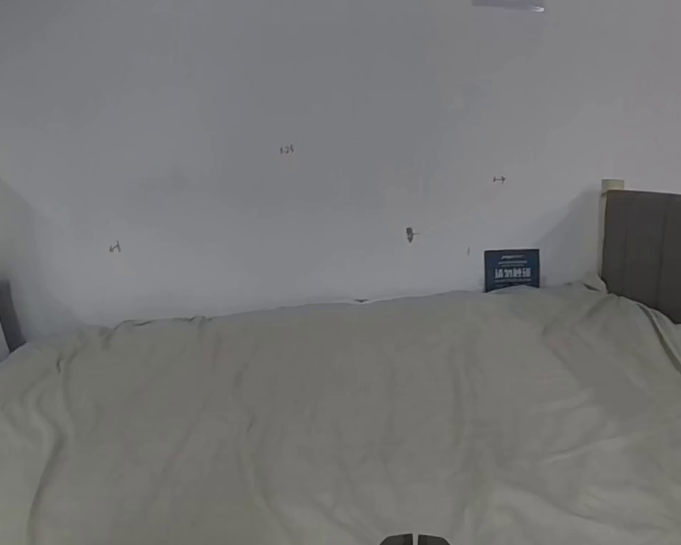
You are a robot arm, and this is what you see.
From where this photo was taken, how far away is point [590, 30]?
Roughly 999 mm
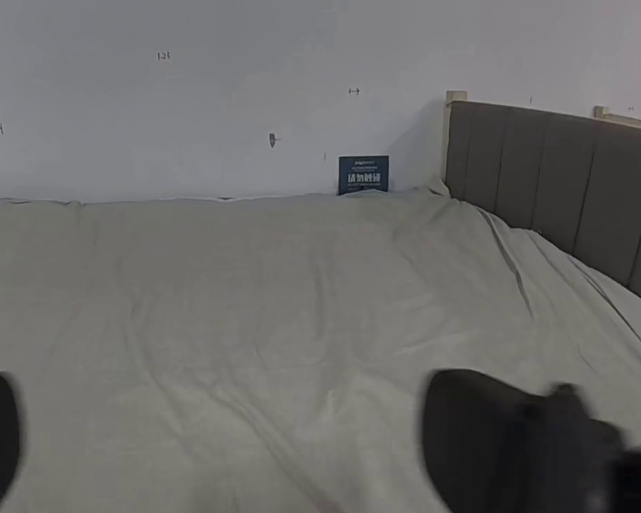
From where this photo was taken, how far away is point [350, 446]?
Roughly 388 mm
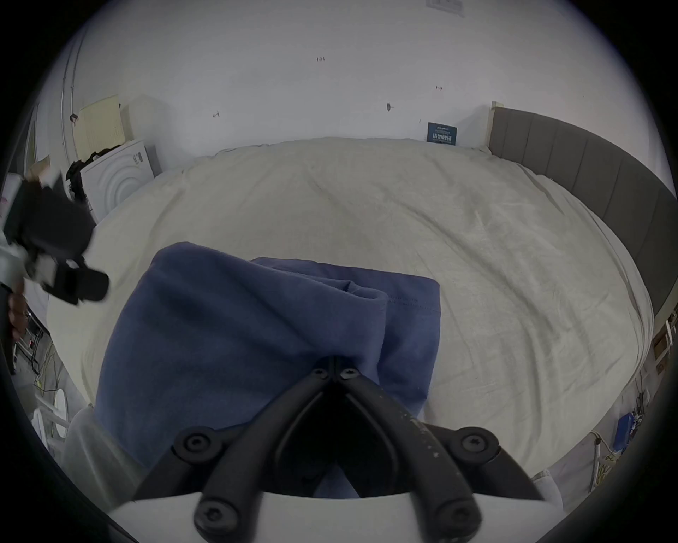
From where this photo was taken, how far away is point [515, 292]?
Roughly 147 mm
